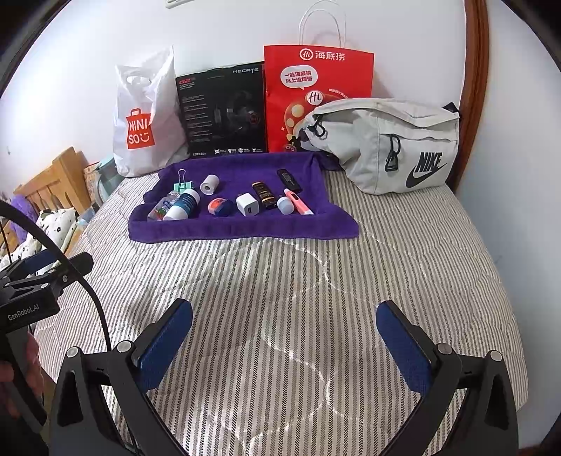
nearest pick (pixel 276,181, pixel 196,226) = Pixel 196,226
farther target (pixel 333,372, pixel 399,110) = Pixel 399,110
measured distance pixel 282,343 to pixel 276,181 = 301mm
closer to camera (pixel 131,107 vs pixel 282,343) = Pixel 282,343
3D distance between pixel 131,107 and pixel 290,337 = 570mm
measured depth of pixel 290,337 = 217mm
